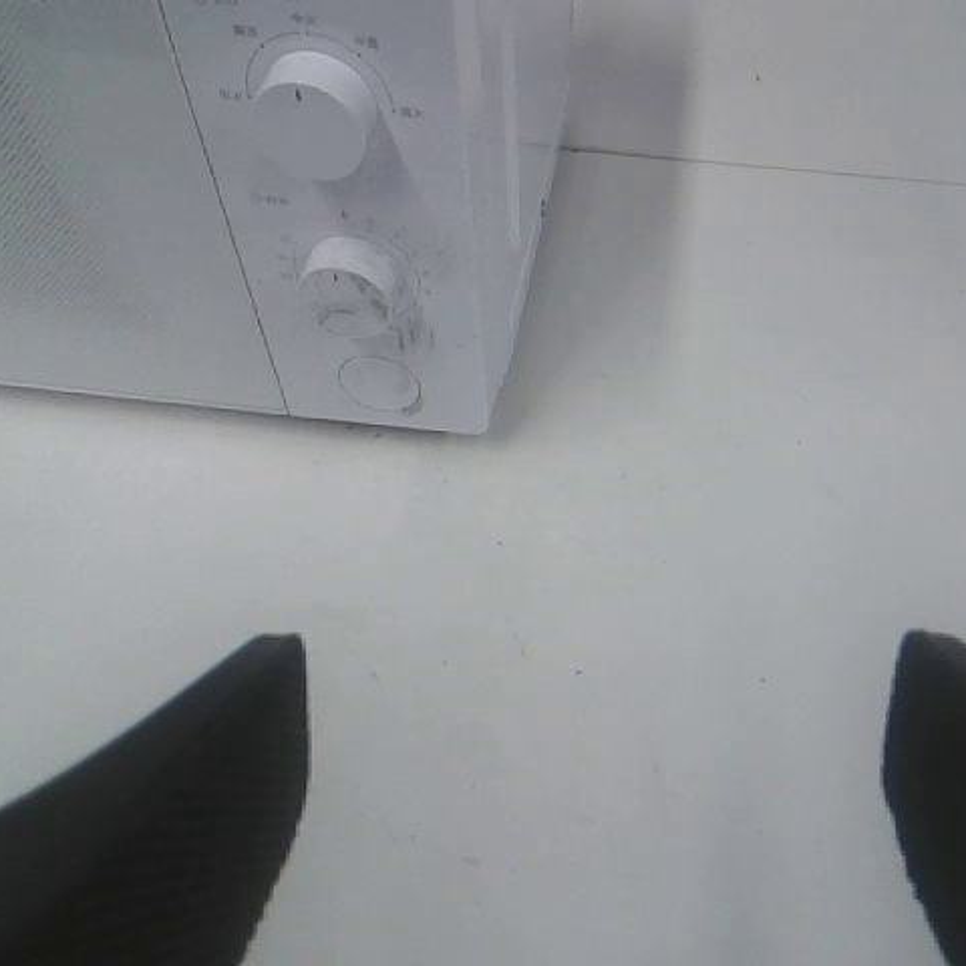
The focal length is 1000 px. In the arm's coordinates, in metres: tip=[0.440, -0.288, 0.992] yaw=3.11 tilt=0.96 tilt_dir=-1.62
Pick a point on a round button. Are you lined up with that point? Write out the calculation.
Round button: at (377, 381)
Where the gripper would land if lowered vertically: below the picture
Offset right in the picture ≈ -0.085 m
Offset up in the picture ≈ 0.226 m
Picture right, in the arm's axes = (cos(yaw), sin(yaw)) = (cos(3.11), sin(3.11)) = (-1.000, 0.032)
Picture up, in the arm's axes = (-sin(yaw), cos(yaw)) = (-0.032, -1.000)
Move = offset right × picture right + offset up × picture up = -0.085 × (-1.000, 0.032) + 0.226 × (-0.032, -1.000) = (0.078, -0.229) m
Target = tip + move = (0.440, -0.288) + (0.078, -0.229) = (0.518, -0.517) m
Distance to move = √(0.078² + (-0.229)²) = 0.242 m
Lined up (within 0.02 m)? 0.242 ≥ 0.02, so no
